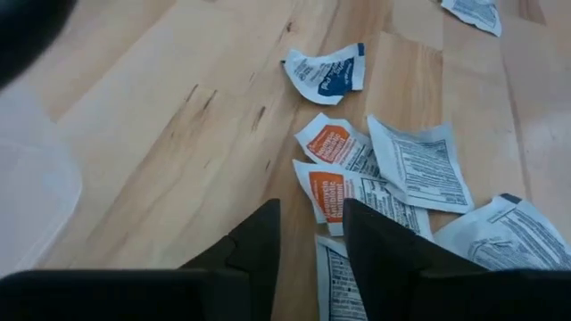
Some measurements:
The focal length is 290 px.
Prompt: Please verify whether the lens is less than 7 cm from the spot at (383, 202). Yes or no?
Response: No

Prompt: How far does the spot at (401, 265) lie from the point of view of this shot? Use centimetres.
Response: About 6.4 cm

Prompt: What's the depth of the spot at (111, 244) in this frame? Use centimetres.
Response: About 10.1 cm

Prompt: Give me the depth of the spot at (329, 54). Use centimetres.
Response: About 16.6 cm

